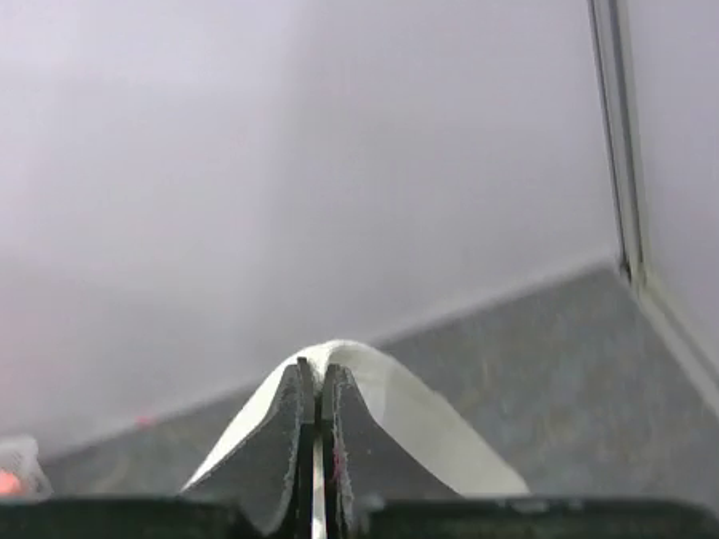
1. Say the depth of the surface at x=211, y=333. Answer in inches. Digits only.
35.5
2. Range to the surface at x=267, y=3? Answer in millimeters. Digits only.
629
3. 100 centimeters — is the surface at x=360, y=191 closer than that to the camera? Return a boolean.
true
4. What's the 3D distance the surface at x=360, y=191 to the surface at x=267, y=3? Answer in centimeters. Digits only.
24.8
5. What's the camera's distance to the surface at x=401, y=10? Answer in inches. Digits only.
25.7
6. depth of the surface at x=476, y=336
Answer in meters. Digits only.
0.825
